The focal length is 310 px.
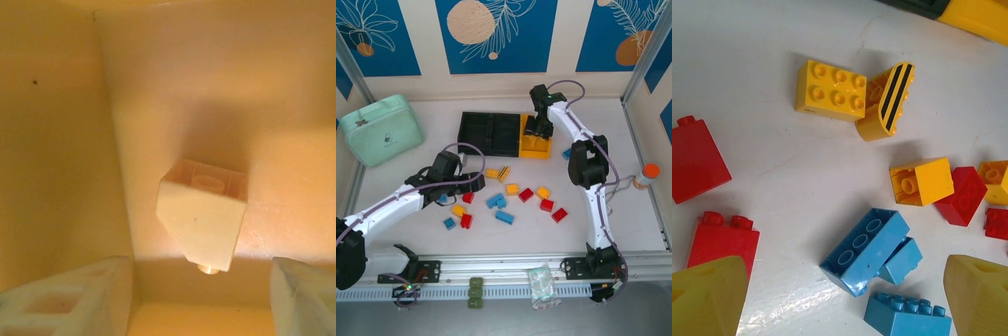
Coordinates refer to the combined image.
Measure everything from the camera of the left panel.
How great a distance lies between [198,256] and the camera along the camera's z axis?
0.378 ft

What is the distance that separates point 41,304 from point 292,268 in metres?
0.06

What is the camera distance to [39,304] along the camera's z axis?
0.07m

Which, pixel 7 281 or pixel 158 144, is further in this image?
pixel 158 144

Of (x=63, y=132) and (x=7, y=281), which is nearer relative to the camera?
(x=7, y=281)

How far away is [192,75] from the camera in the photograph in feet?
0.40

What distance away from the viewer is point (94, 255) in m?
0.13

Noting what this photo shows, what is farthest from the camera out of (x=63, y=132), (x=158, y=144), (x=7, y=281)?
(x=158, y=144)

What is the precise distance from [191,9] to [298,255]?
11.3cm

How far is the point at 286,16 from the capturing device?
0.350ft

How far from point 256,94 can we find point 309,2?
1.44 inches

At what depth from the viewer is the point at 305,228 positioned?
0.13m

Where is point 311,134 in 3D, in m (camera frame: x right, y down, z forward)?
(0.057, -0.013, 0.117)

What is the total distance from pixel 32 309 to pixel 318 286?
6.4 cm

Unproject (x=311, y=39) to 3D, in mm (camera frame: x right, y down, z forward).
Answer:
(52, -47, 107)

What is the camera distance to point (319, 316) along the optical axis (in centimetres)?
5.8

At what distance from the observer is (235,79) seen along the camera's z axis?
4.65 inches
